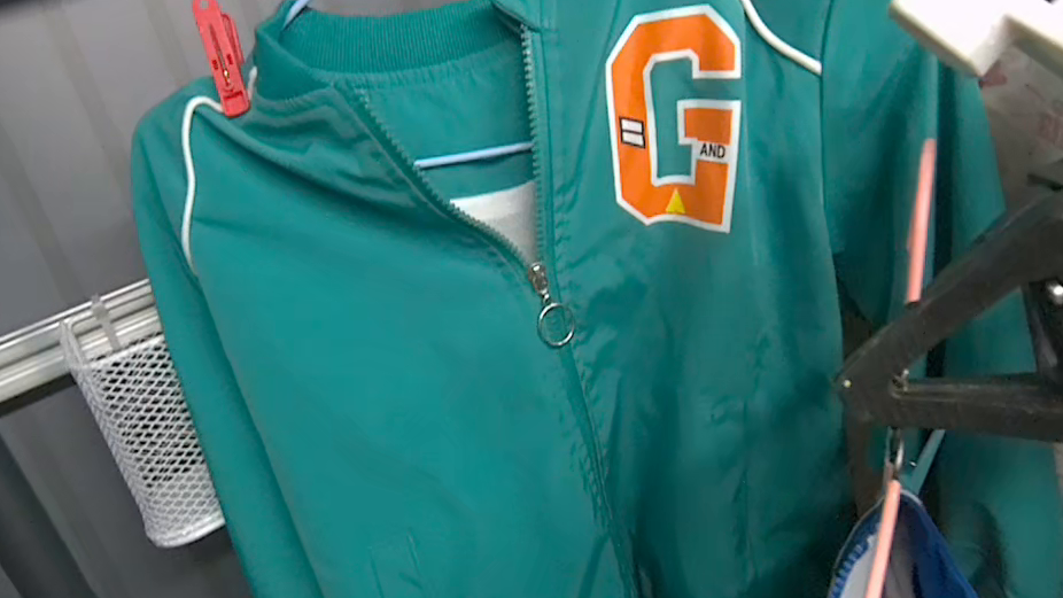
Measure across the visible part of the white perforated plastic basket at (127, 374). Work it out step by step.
Real size ≈ 15.6 cm
Edge pixels: (93, 303), (203, 535)
Apparent size = √((203 - 93)² + (535 - 303)²) = 257 px
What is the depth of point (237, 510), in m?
0.411
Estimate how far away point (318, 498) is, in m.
0.388
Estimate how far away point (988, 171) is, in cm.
33.0
